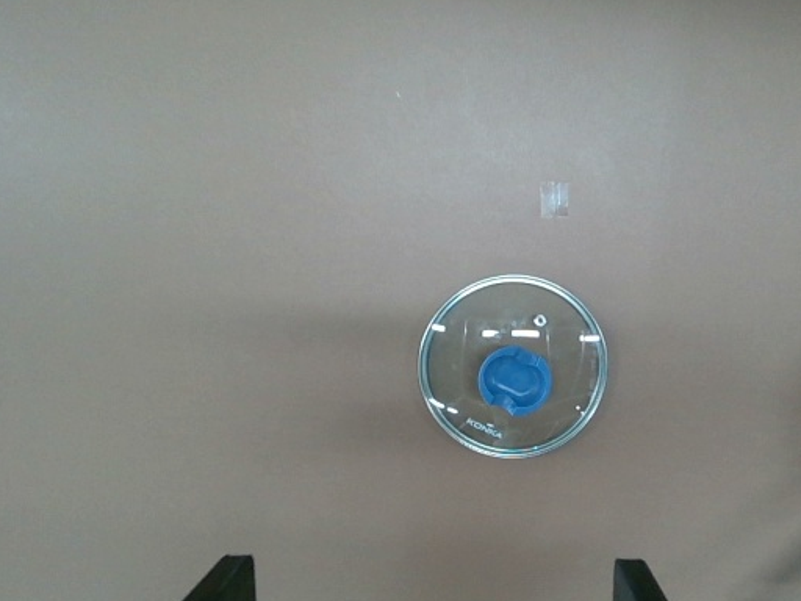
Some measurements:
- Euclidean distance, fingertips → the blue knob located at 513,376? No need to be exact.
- 35 centimetres
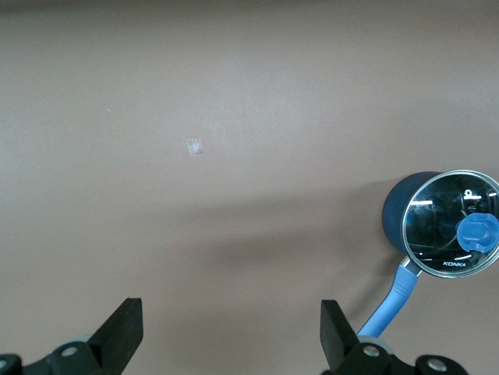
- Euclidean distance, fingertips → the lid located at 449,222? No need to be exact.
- 43 centimetres
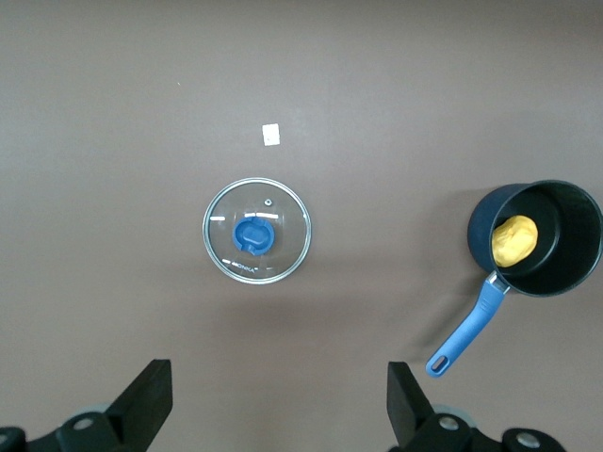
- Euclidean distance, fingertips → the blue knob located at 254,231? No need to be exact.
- 38 centimetres
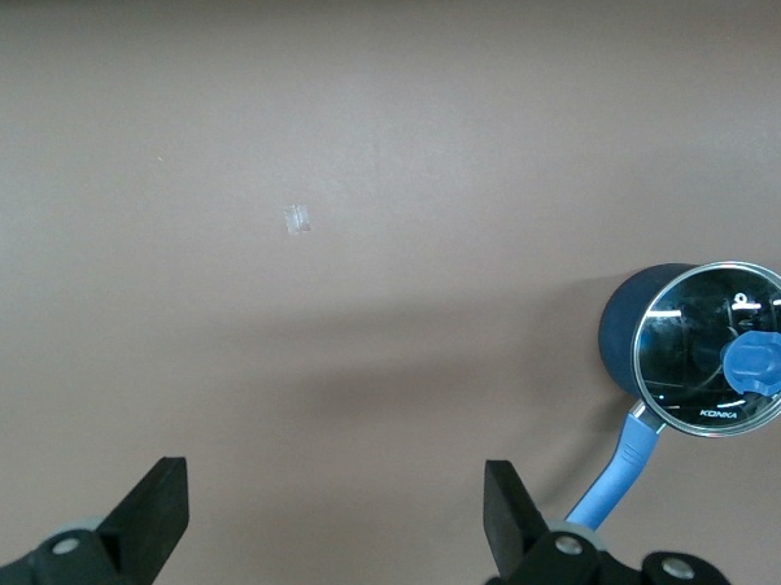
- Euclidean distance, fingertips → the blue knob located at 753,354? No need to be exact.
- 43 centimetres
